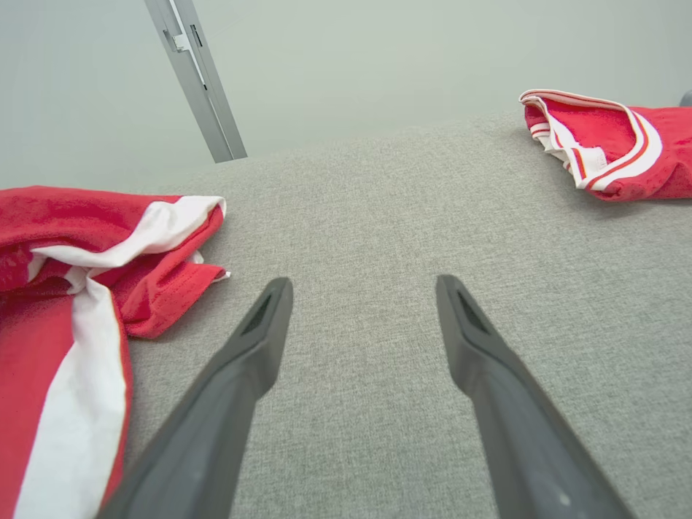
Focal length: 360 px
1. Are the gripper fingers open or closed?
The gripper fingers are open, with nothing between them.
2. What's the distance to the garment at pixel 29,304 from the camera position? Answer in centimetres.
23.3 cm
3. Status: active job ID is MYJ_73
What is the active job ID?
MYJ_73
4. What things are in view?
Two red and white cloth items, a grey fabric-like surface, a pale wall with a metal strip, and two grey gripper fingers.
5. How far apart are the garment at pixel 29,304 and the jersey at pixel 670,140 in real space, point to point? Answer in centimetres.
46.6 cm
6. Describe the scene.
A gripper reaches over a grey textured surface, with crumpled fabric lying on the left and more fabric at the upper right. A pale wall or panel stands behind, with a metal strip at the upper left.
